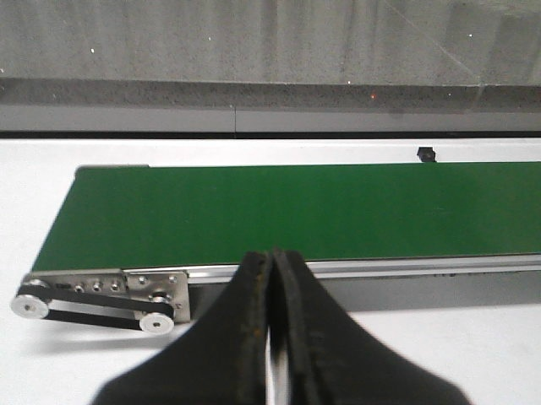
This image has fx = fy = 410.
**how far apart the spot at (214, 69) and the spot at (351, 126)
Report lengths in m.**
Around 0.235 meters, point to point.

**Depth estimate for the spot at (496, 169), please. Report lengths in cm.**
About 48.8 centimeters from the camera.

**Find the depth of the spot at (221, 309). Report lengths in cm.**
That's 8.5 centimeters.

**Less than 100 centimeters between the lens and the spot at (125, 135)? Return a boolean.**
true

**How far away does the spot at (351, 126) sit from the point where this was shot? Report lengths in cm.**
Somewhere near 67.2 centimeters.

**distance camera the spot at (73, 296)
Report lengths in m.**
Roughly 0.334 meters from the viewpoint.

